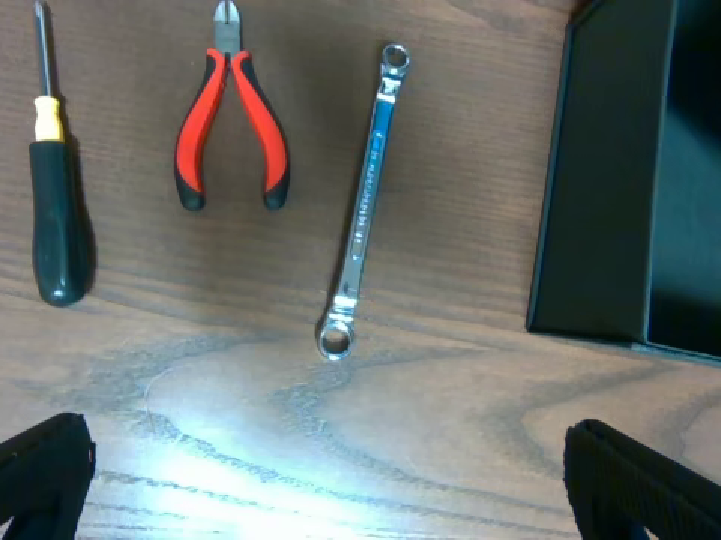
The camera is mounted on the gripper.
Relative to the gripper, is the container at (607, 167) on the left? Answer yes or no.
no

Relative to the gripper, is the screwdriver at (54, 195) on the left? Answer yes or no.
yes

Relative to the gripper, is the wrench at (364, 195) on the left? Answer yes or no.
no

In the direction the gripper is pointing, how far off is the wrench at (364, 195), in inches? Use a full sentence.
Moving straight along its axis, the tool tip reaches the level of the wrench at (364, 195) after 6.7 inches.

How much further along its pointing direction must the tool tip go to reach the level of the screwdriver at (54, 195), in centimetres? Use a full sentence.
The fingertips would come level with the screwdriver at (54, 195) after a forward move of 14.2 centimetres.

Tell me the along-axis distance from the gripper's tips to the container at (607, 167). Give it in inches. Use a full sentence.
To be level with the container at (607, 167), the gripper must still advance 6.1 inches.

